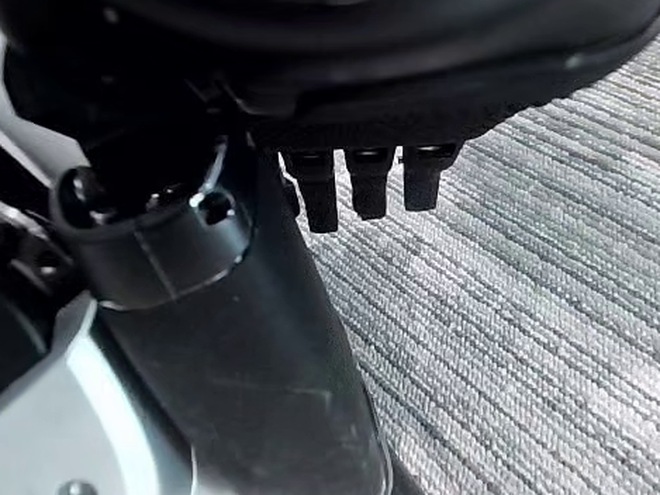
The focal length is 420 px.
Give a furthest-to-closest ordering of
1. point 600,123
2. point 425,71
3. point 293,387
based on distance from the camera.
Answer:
1. point 600,123
2. point 293,387
3. point 425,71

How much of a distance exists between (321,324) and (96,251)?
39mm

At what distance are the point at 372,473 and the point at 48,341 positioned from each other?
0.234ft

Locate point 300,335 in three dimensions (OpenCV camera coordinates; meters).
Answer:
(-0.005, 0.015, 0.074)

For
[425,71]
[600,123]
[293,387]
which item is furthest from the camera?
[600,123]

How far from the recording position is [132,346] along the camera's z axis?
65 millimetres

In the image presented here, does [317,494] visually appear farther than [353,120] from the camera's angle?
Yes

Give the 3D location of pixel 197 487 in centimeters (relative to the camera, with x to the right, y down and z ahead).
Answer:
(-2.7, 4.9, 8.6)

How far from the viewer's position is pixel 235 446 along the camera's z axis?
0.263 ft

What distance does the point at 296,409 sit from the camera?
3.11 inches

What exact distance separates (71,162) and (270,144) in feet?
0.110

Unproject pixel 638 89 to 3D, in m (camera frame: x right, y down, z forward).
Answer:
(0.276, -0.142, 0.389)

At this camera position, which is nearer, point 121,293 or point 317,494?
point 121,293

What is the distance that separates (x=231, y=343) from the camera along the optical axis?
0.069 meters

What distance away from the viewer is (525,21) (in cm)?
4.9

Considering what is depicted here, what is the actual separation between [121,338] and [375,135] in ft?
0.166

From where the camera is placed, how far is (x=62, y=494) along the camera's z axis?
6.3cm

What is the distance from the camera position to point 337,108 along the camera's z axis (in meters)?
0.061

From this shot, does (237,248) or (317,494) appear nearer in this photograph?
(237,248)

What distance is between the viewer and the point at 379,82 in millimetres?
55

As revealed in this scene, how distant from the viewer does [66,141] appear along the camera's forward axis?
6.9 centimetres

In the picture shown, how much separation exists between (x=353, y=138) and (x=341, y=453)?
64mm
